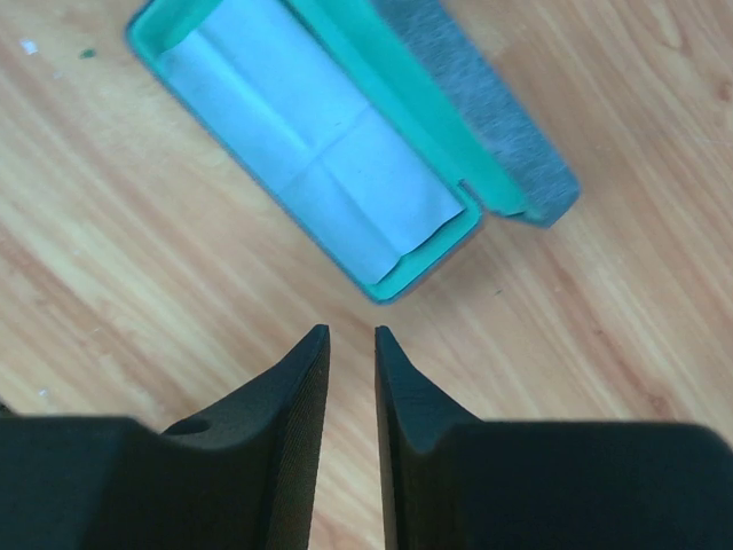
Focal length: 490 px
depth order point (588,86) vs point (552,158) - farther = point (588,86)
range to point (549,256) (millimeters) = 243
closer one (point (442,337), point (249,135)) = point (249,135)
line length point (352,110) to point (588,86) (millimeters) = 110
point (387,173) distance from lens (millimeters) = 223
